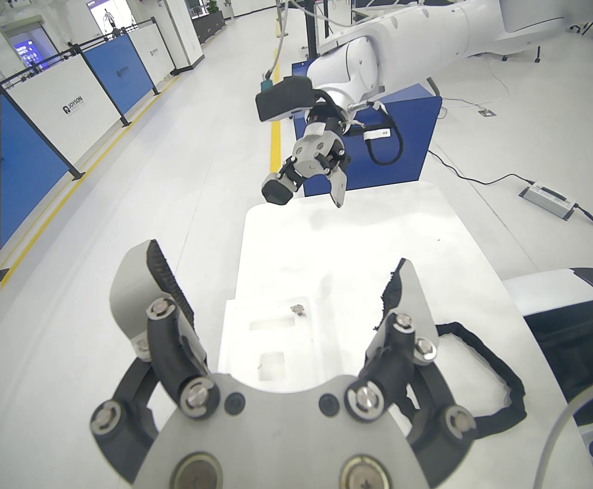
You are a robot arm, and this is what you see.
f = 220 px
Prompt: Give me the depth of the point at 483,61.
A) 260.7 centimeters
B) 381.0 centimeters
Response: A)

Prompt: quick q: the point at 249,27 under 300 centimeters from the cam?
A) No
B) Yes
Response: A)

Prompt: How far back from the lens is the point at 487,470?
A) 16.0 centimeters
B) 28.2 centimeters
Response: B)

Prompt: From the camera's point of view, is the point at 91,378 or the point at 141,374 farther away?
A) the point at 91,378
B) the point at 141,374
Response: A)

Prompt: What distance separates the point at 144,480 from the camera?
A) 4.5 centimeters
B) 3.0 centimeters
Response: A)

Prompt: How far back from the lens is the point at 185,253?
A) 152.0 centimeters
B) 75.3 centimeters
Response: A)

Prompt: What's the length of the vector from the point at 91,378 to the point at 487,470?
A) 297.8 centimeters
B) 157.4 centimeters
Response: B)

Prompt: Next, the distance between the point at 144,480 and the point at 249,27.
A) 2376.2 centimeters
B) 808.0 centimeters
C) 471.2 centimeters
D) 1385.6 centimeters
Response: B)

